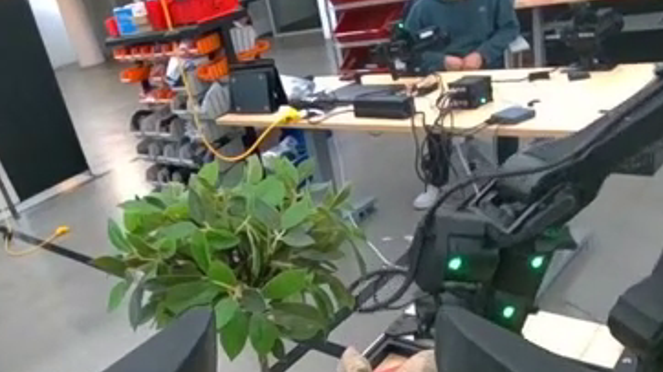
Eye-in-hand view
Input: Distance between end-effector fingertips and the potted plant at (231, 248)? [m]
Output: roughly 0.402 metres
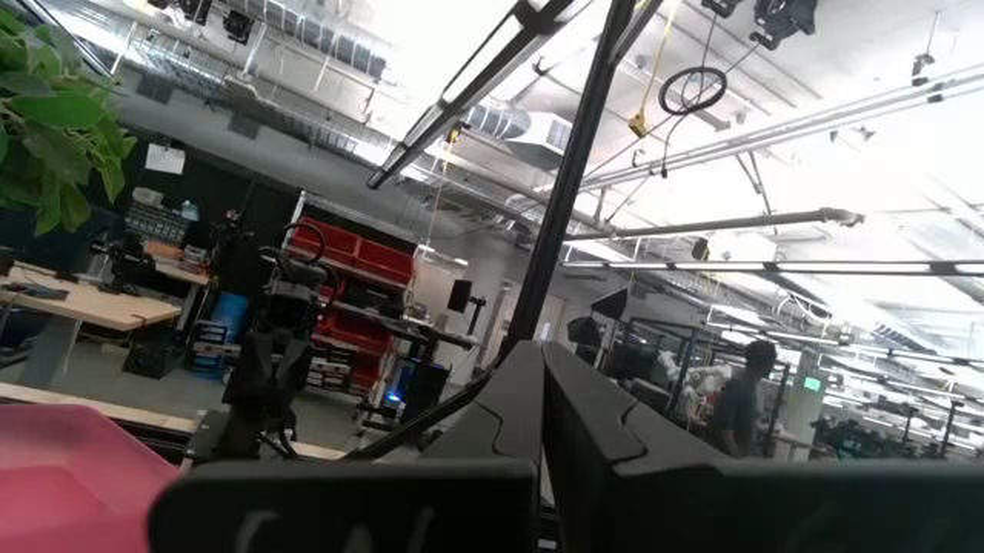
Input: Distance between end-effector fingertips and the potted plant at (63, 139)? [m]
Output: roughly 0.422 metres
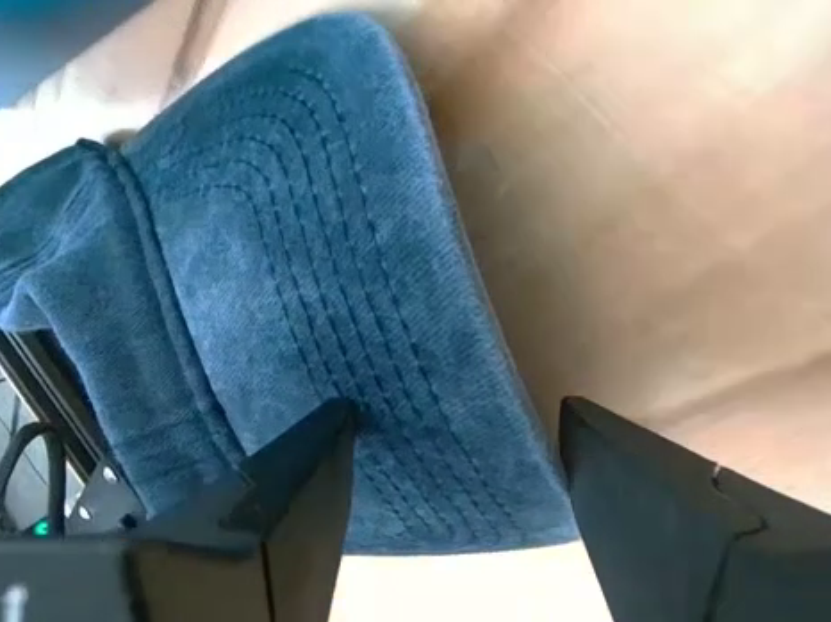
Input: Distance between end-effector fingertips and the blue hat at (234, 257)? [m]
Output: roughly 0.056 metres
